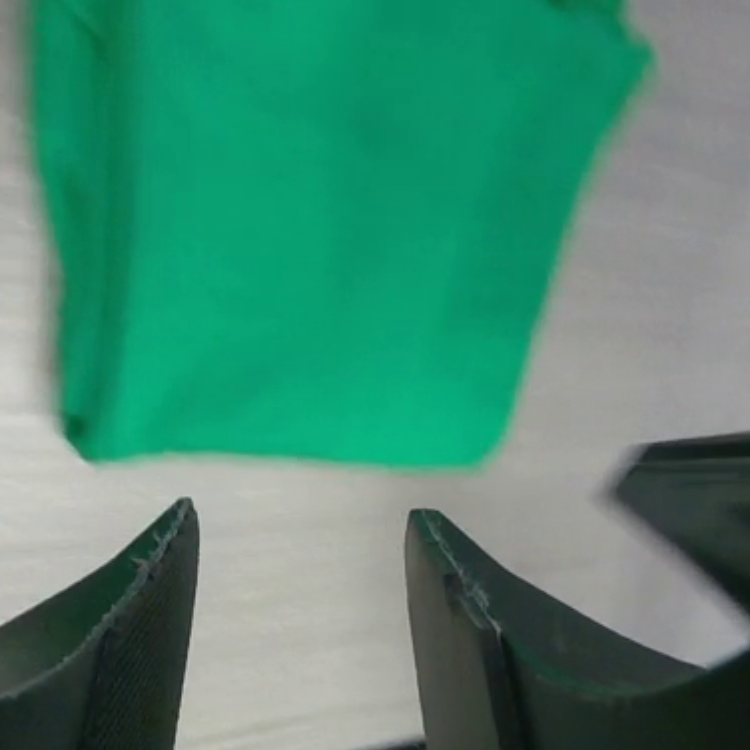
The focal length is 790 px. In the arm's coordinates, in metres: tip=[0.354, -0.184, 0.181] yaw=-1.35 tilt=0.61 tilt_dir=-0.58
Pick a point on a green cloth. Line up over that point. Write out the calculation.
Green cloth: at (316, 146)
Spot straight below the gripper: (106, 286)
Gap right in the picture ≈ 0.082 m
Gap up in the picture ≈ 0.043 m
Picture right, in the arm's axes = (cos(yaw), sin(yaw)) = (cos(-1.35), sin(-1.35)) = (0.219, -0.976)
Picture up, in the arm's axes = (-sin(yaw), cos(yaw)) = (0.976, 0.219)
Move = gap right × picture right + gap up × picture up = 0.082 × (0.219, -0.976) + 0.043 × (0.976, 0.219) = (0.060, -0.071) m
Goal = tip + move = (0.354, -0.184) + (0.060, -0.071) = (0.414, -0.255) m
Length of the move = √(0.060² + (-0.071)²) = 0.093 m
Lined up already (within 0.02 m)? 0.093 ≥ 0.02, so no
